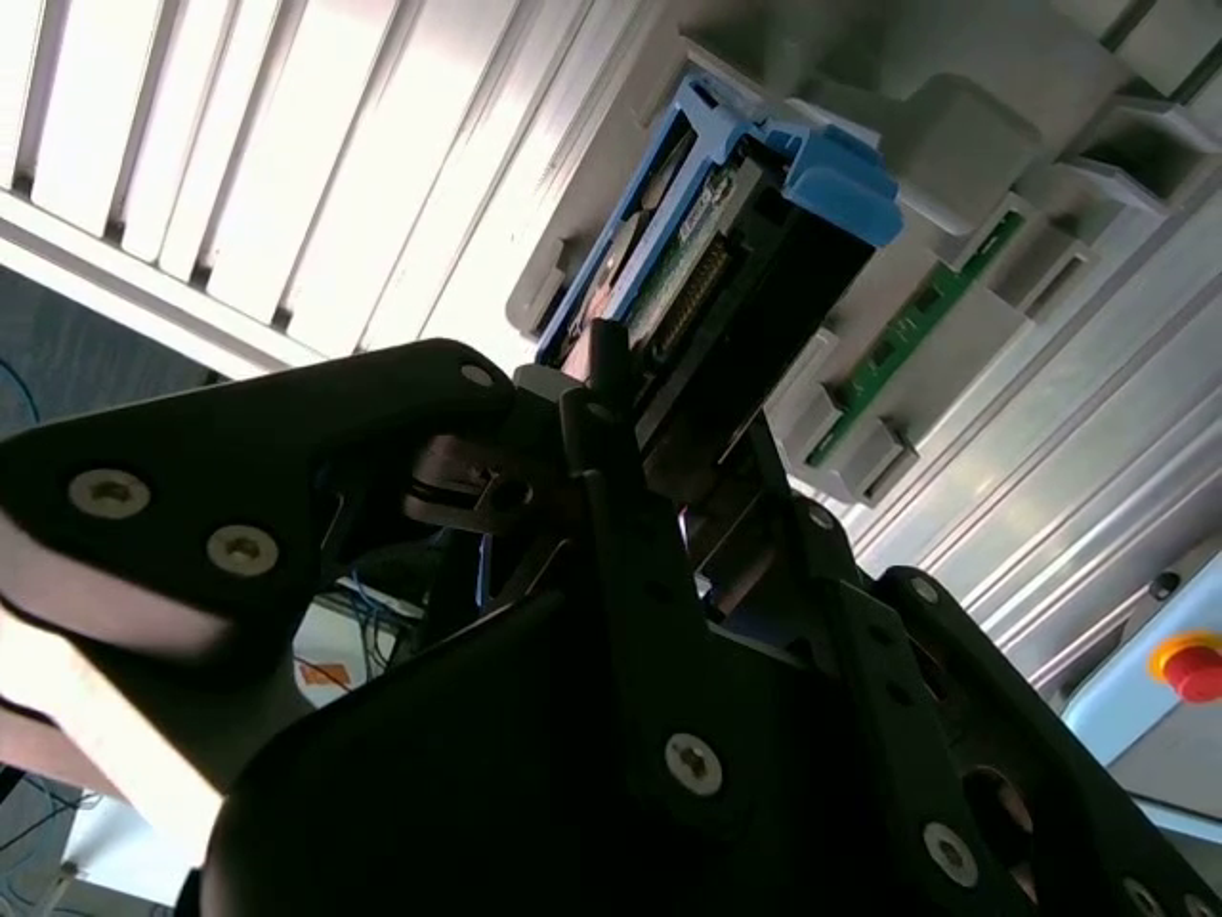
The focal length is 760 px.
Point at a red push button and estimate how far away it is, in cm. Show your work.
Location: (1194, 669)
Edges: (1192, 646), (1192, 702)
Span in pixels = 702 - 646 = 56 px
Real span ≈ 2.8 cm
Distance = focal length · real span / span in pixels = 760 · 2.8 / 56 = 38.0 cm
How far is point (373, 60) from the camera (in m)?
0.300
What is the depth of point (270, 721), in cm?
6.8
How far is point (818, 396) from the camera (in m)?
0.354
